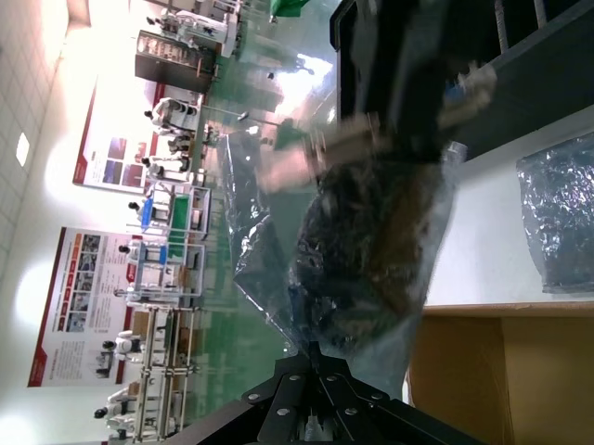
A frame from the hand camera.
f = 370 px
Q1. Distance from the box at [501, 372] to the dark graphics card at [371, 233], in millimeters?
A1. I'd say 378 mm.

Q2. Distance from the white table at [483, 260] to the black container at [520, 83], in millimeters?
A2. I'd say 237 mm.

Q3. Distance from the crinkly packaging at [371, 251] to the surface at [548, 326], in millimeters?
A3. I'd say 348 mm.

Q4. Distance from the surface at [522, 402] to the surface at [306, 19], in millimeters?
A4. I'd say 3498 mm.

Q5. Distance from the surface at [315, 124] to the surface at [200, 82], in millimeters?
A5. I'd say 5024 mm.

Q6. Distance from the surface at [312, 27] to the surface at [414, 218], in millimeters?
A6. I'd say 3400 mm.

